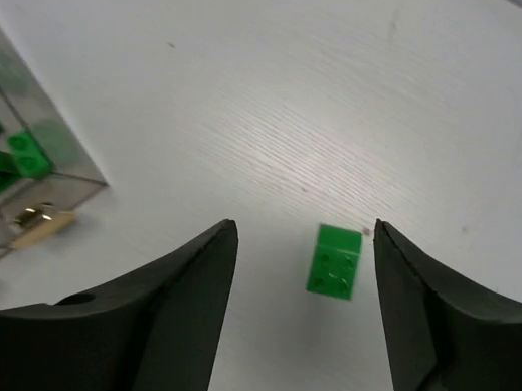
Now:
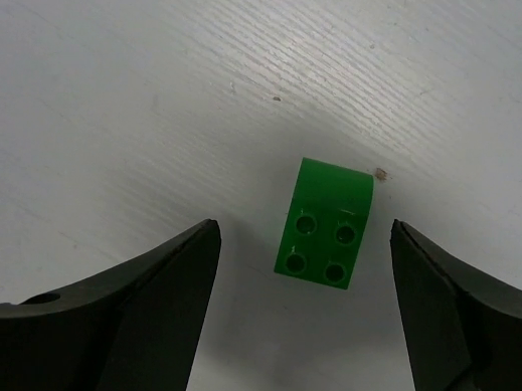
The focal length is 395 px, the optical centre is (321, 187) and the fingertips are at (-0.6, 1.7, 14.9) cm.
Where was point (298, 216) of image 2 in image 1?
[319, 255]
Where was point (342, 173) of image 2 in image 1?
[343, 231]
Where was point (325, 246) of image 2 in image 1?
[336, 272]
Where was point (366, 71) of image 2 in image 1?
[355, 173]
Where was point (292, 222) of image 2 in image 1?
[316, 259]
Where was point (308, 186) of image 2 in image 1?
[324, 238]
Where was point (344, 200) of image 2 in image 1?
[346, 245]
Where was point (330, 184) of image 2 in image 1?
[337, 236]
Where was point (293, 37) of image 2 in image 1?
[311, 155]
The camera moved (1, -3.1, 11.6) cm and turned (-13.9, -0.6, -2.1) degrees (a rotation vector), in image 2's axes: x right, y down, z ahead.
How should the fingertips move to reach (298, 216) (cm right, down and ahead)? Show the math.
In image 1: (319, 255)
Lens distortion: small
With the camera's turn undone = (319, 255) rotated by (13.9, 0.6, 2.1) degrees = (322, 158)
Parallax in y = 158 - 216 = -58 px
Pixels from centre = 158 - 187 = -29 px
Depth = (focal length * move down - pixels from centre * move ahead) / parallax = (395 * (-3.1) - (-29) * 11.6) / (-58) = (-1224.5 - (-336.4)) / (-58) = -888.1 / (-58) = 15.3 cm
Right of the camera = (x - centre x) * depth / focal length = (298 - 321) * 15.3 / 395 = -0.9 cm
Down from the camera = (y - centre y) * depth / focal length = (216 - 187) * 15.3 / 395 = 1.1 cm
From the fingertips = (right, down, depth) - fingertips = (-0.9, 1.1, 15.3) - (-0.6, 1.7, 14.9) = (-0.3, -0.6, 0.4) cm
If I closed now, would that point be between the fingertips? maybe
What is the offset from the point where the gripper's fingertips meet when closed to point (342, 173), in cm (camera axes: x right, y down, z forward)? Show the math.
In image 1: (343, 231)
Lens distortion: small
With the camera's turn undone = (343, 231) rotated by (13.9, 0.6, 2.1) degrees = (347, 136)
Parallax in y = 136 - 173 = -37 px
Pixels from centre = 136 - 187 = -51 px
Depth = (focal length * move down - pixels from centre * move ahead) / parallax = (395 * (-3.1) - (-51) * 11.6) / (-37) = (-1224.5 - (-591.6)) / (-37) = -632.9 / (-37) = 17.1 cm
Right of the camera = (x - centre x) * depth / focal length = (342 - 321) * 17.1 / 395 = 0.9 cm
Down from the camera = (y - centre y) * depth / focal length = (173 - 187) * 17.1 / 395 = -0.6 cm
From the fingertips = (right, down, depth) - fingertips = (0.9, -0.6, 17.1) - (-0.6, 1.7, 14.9) = (1.5, -2.3, 2.2) cm
If I closed now, would that point be between the fingertips? no
